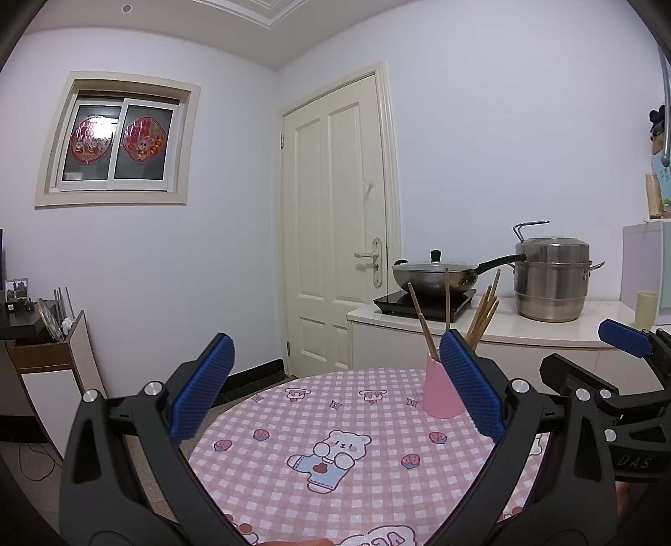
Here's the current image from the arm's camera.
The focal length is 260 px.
<question>need distance the point at 396,93 to the point at 425,61
Report lengths in m. Round it. Tell me briefly.</question>
<answer>Around 0.3 m, point to point.</answer>
<question>Find the distance between the point at 173,124 and the camera. Report lengths in m. Round it. Tell me briefly.</question>
<answer>About 1.3 m from the camera.</answer>
<question>Say which is nearer to the lens: the point at 396,93 or the point at 277,172. Answer in a sentence.</question>
<answer>I'd say the point at 396,93.</answer>
<question>For this photo, is the point at 479,225 or the point at 271,106 closer to the camera? Tell me briefly.</question>
<answer>Looks like the point at 479,225.</answer>
<question>What's the camera's distance to the point at 361,127 in m? Round it. Tell me briefly.</question>
<answer>About 1.3 m.</answer>
